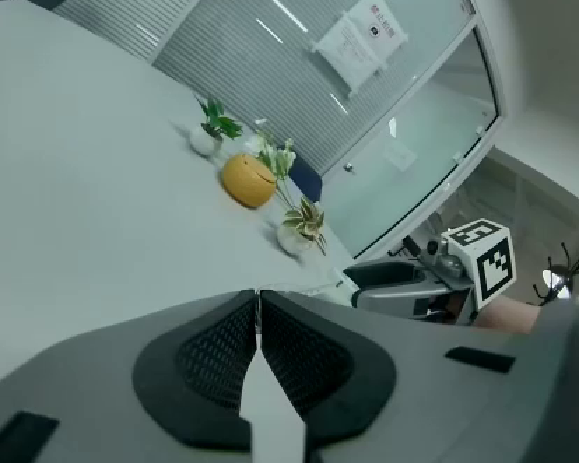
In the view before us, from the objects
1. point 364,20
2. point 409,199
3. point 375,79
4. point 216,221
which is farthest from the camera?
point 409,199

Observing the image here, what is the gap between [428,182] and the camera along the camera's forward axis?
5.456 ft

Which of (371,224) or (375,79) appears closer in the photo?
(375,79)

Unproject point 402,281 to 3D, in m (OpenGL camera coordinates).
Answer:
(0.148, -0.070, -0.274)

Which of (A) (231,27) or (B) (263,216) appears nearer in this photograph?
(B) (263,216)

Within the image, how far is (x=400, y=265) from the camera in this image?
27.4 cm

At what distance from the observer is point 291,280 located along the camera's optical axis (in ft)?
1.02

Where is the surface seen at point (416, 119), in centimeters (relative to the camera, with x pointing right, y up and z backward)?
(122.4, 97.8, -168.9)

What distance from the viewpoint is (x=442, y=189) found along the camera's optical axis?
1.60m

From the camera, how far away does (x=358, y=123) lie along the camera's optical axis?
1.09 meters

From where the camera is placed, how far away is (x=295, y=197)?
0.65 meters

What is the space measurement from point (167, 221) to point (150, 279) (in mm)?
71

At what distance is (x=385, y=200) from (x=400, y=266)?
1.76m

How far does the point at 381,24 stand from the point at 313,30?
0.37m

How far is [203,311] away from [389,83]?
1.36 m

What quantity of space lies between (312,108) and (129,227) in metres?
1.07

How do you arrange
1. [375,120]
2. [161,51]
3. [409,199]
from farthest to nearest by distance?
[409,199]
[375,120]
[161,51]

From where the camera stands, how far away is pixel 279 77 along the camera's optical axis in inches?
32.75

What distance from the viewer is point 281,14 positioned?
2.085ft

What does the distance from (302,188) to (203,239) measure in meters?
0.71

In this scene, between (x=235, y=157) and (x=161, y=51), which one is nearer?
(x=235, y=157)

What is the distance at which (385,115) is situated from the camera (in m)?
1.07

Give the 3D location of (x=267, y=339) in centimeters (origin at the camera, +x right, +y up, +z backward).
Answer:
(-1.0, -5.9, -11.3)
